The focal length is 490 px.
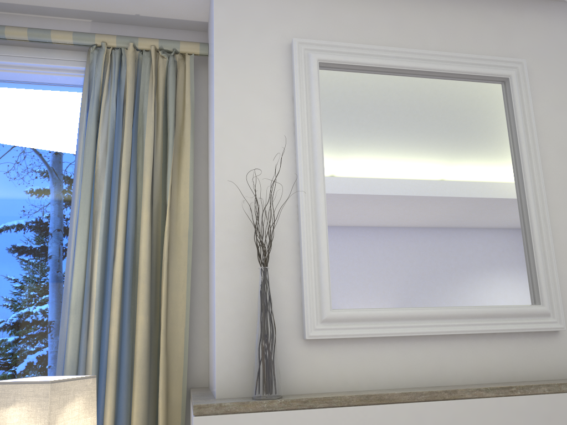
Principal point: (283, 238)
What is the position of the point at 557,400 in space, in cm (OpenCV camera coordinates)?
(78, 46, 140)

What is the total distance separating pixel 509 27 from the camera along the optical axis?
1.78 meters

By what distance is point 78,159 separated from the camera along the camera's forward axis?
1.71 metres

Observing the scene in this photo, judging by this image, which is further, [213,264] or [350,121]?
[350,121]

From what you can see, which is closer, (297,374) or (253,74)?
(297,374)

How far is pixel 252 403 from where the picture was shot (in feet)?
4.05

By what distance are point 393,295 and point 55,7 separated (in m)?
1.58

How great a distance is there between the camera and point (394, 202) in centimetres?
153

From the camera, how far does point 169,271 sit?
1.67 metres

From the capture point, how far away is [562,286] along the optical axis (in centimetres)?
160

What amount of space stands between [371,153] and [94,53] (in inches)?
42.2

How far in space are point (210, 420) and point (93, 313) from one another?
1.96 ft

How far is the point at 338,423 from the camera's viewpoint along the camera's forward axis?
1.27m

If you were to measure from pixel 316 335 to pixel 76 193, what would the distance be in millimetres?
965

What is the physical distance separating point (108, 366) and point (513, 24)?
1.84m

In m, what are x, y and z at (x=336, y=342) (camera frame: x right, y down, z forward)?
(0.15, 0.30, 1.41)

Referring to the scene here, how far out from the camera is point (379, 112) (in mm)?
1585

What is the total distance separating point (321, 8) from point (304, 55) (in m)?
0.22

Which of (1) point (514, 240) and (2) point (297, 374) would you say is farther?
(1) point (514, 240)

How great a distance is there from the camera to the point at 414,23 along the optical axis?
1.70m

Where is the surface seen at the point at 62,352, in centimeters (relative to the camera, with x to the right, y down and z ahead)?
(-71, 37, 159)

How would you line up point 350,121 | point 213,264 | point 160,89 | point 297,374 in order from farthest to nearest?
point 160,89 → point 350,121 → point 213,264 → point 297,374

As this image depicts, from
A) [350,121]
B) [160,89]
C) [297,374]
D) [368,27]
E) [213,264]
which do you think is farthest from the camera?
[160,89]
